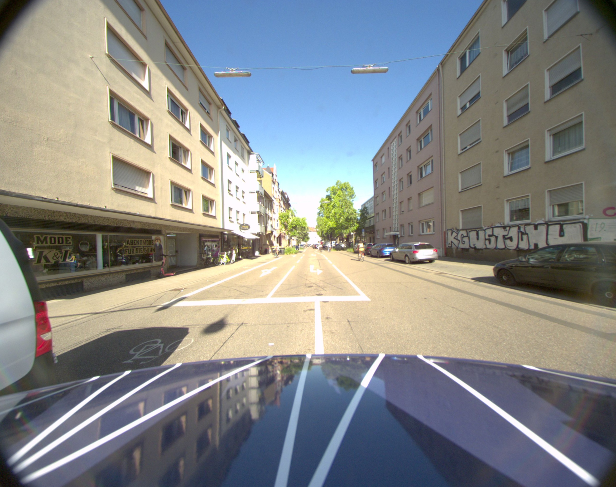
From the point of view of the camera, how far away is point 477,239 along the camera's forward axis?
47.0 feet

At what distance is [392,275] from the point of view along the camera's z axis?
10964 millimetres

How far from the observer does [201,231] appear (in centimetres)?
1625

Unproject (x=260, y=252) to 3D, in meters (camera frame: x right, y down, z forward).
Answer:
(-7.60, 1.04, 34.02)

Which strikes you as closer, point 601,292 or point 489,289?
point 601,292

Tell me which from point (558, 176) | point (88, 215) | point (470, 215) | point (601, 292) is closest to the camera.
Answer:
point (601, 292)

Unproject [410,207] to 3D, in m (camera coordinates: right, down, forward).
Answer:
(11.37, -4.34, 24.25)

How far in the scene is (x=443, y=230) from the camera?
17877 mm

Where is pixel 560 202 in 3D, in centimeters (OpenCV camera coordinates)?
(1104, -190, 950)

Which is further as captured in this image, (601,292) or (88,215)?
(88,215)

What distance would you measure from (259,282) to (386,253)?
14096 millimetres

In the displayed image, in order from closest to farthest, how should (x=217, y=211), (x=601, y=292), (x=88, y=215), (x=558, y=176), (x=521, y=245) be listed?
1. (x=601, y=292)
2. (x=88, y=215)
3. (x=558, y=176)
4. (x=521, y=245)
5. (x=217, y=211)

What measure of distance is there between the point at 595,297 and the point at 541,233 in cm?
706

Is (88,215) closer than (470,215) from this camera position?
Yes

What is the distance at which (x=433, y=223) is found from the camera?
19.8 meters

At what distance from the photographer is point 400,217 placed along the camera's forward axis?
87.0ft

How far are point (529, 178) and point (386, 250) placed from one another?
11044 millimetres

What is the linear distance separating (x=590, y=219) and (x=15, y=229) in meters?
19.3

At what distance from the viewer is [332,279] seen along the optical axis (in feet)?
32.9

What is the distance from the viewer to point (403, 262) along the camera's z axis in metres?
16.8

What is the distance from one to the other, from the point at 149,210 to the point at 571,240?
19360 mm

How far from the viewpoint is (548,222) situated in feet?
32.8

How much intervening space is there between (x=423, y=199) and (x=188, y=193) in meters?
20.6
